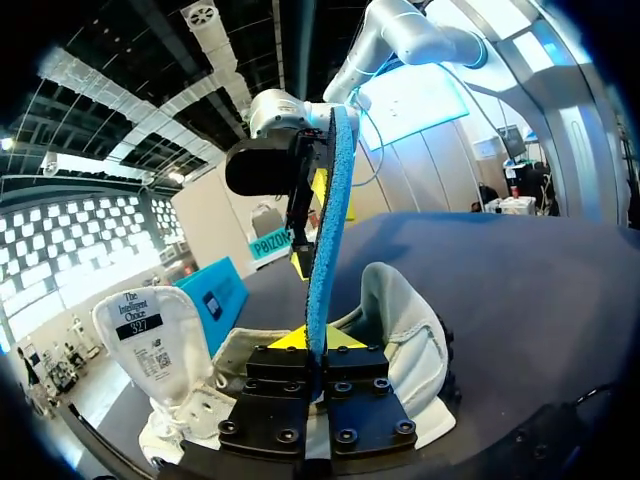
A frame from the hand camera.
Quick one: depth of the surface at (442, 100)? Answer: Around 50.3 in
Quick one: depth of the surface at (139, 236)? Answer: Around 212.6 in
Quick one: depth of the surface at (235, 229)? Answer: Around 91.2 in
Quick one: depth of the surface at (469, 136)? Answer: Around 81.8 in
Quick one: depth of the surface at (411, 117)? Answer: Around 58.1 in
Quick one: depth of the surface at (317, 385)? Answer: Around 3.2 in
